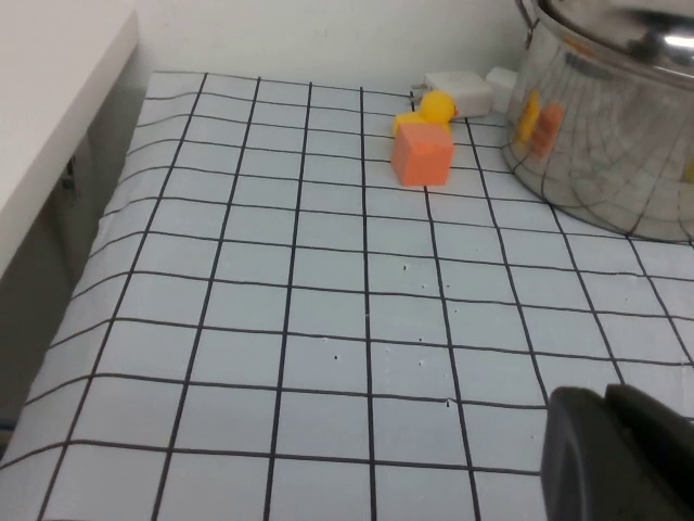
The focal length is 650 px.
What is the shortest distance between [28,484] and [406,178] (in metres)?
0.326

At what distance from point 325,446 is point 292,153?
277 mm

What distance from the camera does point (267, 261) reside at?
0.417 meters

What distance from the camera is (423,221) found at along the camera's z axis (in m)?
0.470

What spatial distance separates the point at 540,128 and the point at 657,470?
43.9 cm

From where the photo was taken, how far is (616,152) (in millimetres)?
455

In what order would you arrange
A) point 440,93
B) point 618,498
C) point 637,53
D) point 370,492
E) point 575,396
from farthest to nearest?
point 440,93, point 637,53, point 370,492, point 575,396, point 618,498

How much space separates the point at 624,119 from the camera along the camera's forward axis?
1.435 feet

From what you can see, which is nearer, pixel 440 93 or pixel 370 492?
pixel 370 492

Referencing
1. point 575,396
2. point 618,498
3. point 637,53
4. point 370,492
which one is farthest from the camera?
point 637,53

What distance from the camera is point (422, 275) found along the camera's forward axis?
42.3cm

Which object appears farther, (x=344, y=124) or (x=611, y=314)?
(x=344, y=124)

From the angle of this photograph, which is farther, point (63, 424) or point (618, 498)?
point (63, 424)

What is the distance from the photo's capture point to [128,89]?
638mm

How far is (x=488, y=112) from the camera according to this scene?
61.1 centimetres

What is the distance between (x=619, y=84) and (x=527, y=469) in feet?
0.842

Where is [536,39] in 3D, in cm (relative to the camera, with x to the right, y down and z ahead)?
(14.0, -16.7, 47.9)

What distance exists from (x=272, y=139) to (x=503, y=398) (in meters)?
0.294

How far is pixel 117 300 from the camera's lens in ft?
1.244

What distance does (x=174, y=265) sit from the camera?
405 millimetres

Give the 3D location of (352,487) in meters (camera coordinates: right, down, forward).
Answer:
(0.005, 0.099, 0.299)

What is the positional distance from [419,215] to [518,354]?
13.9cm

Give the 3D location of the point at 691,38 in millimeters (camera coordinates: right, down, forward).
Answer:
(209, -139, 396)
